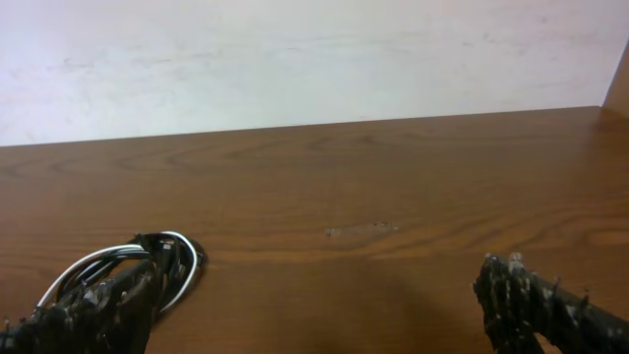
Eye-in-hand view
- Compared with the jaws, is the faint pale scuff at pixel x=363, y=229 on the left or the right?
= right
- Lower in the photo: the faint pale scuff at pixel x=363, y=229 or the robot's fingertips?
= the robot's fingertips
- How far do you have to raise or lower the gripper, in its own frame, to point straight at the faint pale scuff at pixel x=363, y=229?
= 13.3 cm down
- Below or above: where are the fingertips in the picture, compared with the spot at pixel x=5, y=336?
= above
